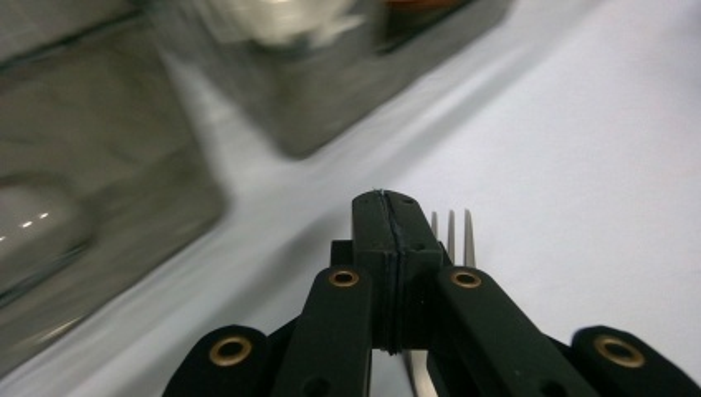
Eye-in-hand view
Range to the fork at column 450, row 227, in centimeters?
13.2 centimeters.
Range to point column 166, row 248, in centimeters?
11.1 centimeters.
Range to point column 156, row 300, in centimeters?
11.2 centimeters.
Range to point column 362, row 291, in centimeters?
6.7 centimeters.
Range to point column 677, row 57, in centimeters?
18.9 centimeters.
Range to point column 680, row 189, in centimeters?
14.8 centimeters.
